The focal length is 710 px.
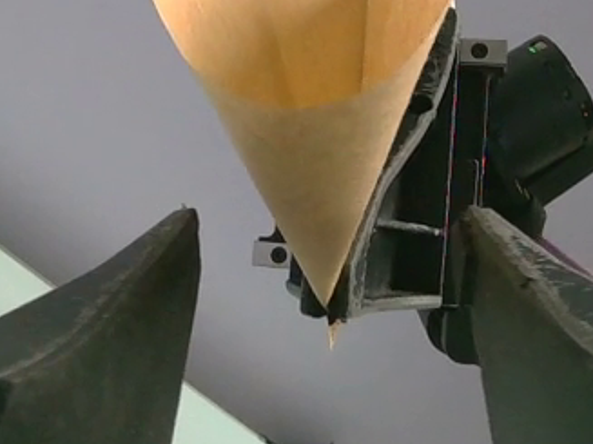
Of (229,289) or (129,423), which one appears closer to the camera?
(129,423)

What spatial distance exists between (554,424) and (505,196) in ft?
0.81

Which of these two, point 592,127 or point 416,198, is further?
point 592,127

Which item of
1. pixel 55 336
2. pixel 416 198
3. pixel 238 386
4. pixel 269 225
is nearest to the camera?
pixel 55 336

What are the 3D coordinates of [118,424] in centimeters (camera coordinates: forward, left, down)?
(9.9, 2.3, 2.7)

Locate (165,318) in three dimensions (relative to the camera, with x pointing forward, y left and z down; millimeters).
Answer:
(123, 22, 16)

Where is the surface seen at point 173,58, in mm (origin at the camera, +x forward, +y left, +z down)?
(793, 139, -184)

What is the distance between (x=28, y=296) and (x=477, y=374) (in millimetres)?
526

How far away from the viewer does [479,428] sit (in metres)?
0.89

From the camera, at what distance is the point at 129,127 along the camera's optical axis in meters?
0.83

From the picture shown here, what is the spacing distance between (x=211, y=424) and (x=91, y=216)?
0.28 metres

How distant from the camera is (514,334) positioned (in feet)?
0.36

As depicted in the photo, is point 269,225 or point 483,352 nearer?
point 483,352

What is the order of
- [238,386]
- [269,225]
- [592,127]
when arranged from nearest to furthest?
[592,127], [269,225], [238,386]

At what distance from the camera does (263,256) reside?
26.3 centimetres

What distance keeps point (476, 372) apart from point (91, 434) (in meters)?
0.83

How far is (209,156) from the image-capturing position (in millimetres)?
826

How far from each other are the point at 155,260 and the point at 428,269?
136mm

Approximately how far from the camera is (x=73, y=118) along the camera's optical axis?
836 mm

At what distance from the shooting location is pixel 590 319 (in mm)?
89

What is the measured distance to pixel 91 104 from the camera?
2.711 ft

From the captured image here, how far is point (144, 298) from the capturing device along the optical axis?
109 mm
